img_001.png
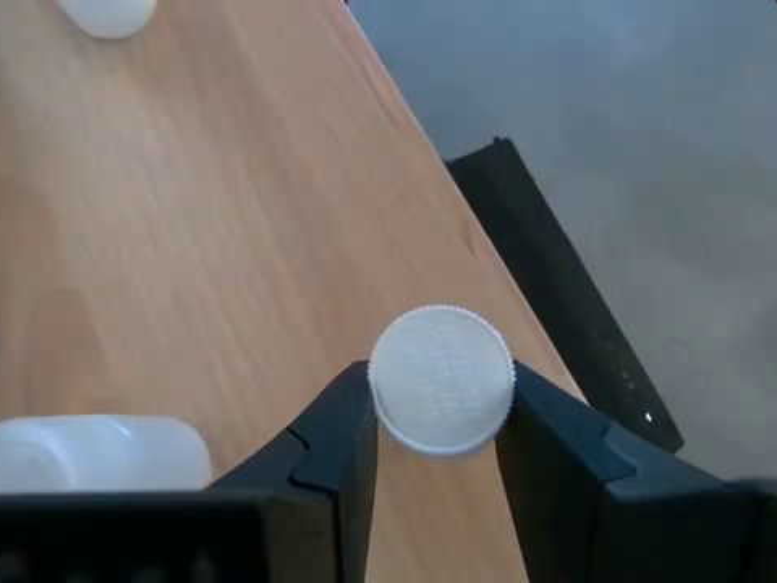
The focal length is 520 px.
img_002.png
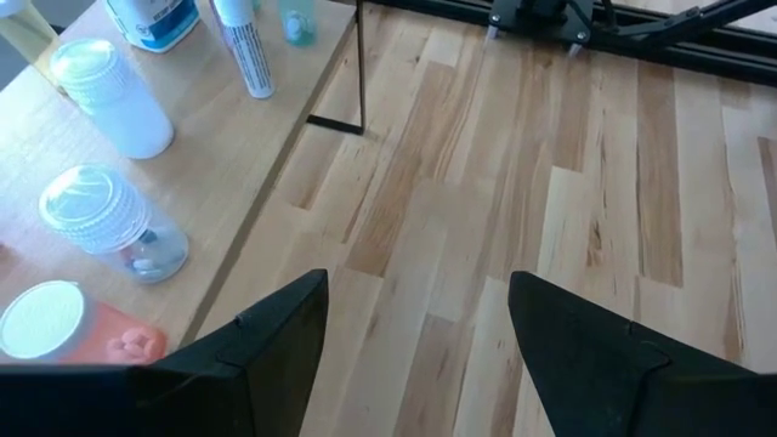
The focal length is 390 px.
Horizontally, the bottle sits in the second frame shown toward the left.
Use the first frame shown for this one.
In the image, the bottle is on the left.
